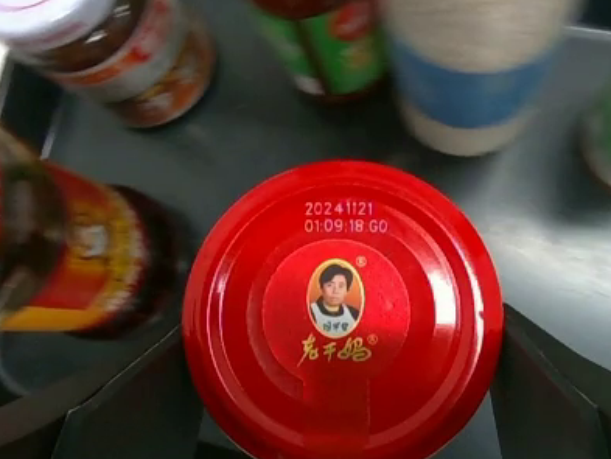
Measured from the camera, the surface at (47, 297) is 192 mm away.
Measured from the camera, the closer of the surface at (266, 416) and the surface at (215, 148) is the surface at (266, 416).
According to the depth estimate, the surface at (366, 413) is 107 mm from the camera.
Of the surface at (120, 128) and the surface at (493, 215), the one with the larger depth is the surface at (120, 128).
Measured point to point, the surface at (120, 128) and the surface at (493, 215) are 177 mm apart.
